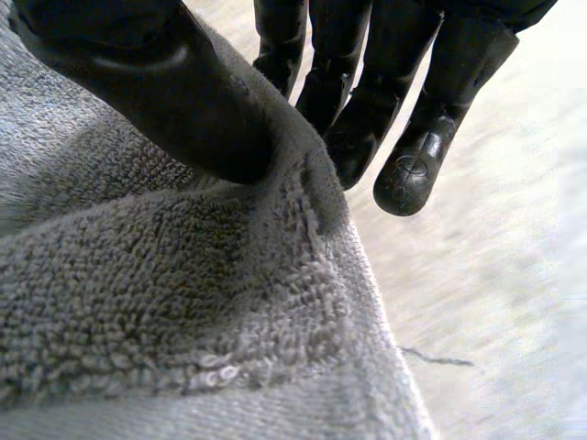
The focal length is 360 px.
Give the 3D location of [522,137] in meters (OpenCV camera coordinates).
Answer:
(0.328, -0.112, 0.507)

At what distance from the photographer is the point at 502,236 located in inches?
19.54

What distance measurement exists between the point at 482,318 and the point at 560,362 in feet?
0.336

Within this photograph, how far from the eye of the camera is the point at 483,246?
499mm

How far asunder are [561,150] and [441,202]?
17.5cm

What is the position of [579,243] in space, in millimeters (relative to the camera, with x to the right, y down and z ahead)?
(386, 35, 477)

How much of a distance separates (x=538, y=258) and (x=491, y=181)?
0.397ft

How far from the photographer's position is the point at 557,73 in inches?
19.96

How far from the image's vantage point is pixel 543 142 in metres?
0.501

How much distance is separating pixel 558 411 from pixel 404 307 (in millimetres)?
220

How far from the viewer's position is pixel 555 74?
0.507 meters

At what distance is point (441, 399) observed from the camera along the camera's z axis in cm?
47.9

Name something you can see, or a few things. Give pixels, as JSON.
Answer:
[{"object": "towel", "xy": [166, 303]}]

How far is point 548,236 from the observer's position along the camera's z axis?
0.486m

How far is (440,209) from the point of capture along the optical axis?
0.515m
